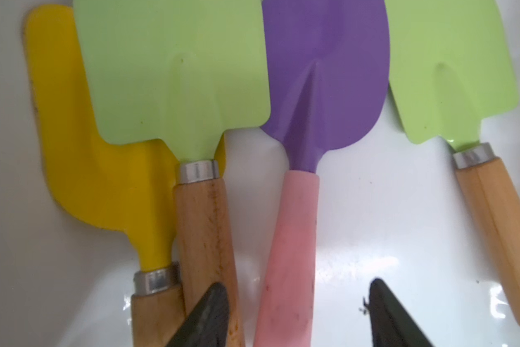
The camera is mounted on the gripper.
<question>Numbering the items starting from the image's right edge, which gets number 1, the wooden handle at (x=208, y=238) or the pink handle at (x=294, y=246)?</question>
<answer>the pink handle</answer>
<question>Suppose the wooden handle at (x=208, y=238) leans over sideways onto the pink handle at (x=294, y=246). Which side of the wooden handle at (x=208, y=238) should be propped, left or right, camera's view?</question>
<answer>right</answer>
